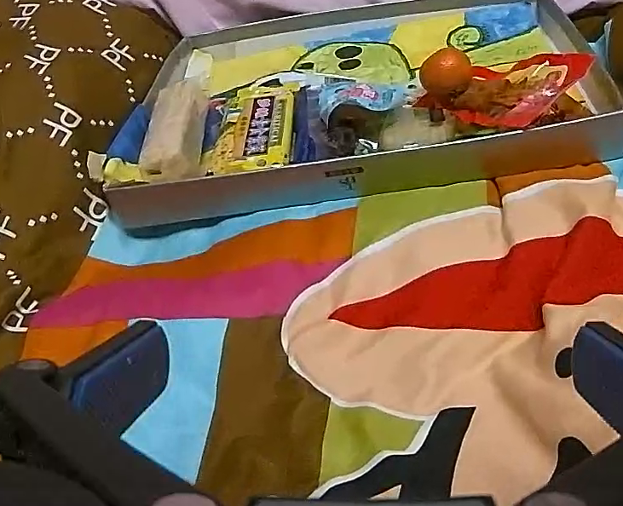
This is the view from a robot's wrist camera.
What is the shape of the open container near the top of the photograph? Rectangular and shallow
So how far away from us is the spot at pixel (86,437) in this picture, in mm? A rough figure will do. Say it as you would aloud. seventy-four millimetres
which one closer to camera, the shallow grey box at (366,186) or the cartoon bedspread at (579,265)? the cartoon bedspread
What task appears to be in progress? Possibly picking or placing small items
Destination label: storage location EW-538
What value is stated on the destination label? EW-538
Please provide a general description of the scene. A shallow box holding several packets, a round orange item and a pale block rests on a colourful fabric with a bold cartoon-like design. Brown fabric with white lettering lies to the left, and the dark jaws of a gripper are visible at the lower edges of the photograph.
